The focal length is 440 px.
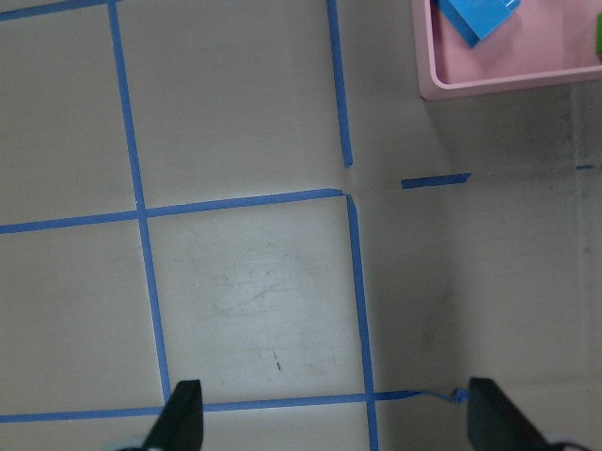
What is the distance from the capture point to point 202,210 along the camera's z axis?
1.626 ft

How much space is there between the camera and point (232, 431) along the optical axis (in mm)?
521

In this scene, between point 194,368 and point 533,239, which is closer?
point 533,239

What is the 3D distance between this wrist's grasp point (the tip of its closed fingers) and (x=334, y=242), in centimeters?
33.1

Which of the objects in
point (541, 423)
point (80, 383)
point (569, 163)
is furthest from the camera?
point (80, 383)

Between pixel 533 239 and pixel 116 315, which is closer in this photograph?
pixel 533 239

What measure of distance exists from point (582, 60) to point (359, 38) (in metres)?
0.229

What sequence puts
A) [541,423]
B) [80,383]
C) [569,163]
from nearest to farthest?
1. [569,163]
2. [541,423]
3. [80,383]

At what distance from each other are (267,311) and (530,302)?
0.292 metres

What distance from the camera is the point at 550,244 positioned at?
0.470m

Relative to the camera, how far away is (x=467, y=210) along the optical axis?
18.61 inches

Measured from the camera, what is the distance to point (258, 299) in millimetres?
502

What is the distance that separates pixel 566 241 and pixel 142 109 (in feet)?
1.597

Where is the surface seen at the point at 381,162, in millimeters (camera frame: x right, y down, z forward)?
(85, -71, 474)

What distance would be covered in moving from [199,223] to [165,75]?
0.551 ft

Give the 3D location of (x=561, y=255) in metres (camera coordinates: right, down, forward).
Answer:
(0.278, 0.030, 0.470)

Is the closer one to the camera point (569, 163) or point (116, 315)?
point (569, 163)

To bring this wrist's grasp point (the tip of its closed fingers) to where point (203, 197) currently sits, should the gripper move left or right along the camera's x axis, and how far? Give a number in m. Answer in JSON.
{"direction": "left", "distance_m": 0.126}

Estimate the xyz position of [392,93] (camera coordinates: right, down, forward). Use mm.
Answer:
(95, -143, 466)

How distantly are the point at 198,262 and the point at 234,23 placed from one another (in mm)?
267

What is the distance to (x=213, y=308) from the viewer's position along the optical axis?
0.507 metres

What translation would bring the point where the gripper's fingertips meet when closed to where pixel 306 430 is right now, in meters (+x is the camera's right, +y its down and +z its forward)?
(-0.009, 0.183, 0.353)

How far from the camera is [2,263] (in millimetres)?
522

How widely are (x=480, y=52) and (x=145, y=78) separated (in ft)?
1.185

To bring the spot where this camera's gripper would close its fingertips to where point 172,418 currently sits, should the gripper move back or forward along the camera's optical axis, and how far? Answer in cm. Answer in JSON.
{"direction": "back", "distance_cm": 4.1}

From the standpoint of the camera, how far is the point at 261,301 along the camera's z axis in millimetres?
502

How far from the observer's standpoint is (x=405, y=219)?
0.479m
